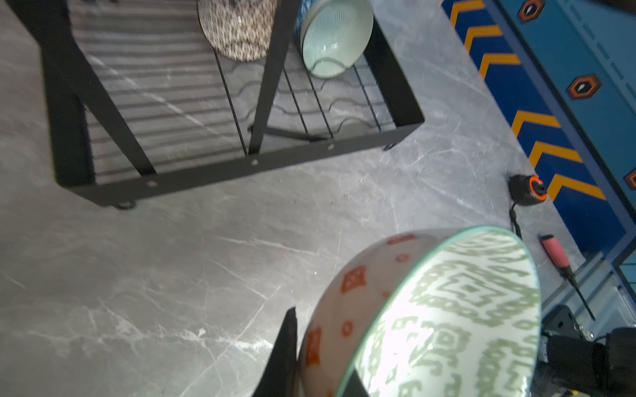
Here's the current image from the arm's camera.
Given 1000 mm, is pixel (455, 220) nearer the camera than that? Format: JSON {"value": true}
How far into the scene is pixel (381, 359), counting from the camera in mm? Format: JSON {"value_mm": 113}
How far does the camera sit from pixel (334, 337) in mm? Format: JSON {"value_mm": 62}
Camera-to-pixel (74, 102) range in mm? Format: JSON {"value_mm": 223}
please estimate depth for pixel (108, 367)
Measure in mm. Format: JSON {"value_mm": 203}
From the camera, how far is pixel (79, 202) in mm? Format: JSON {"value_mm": 230}
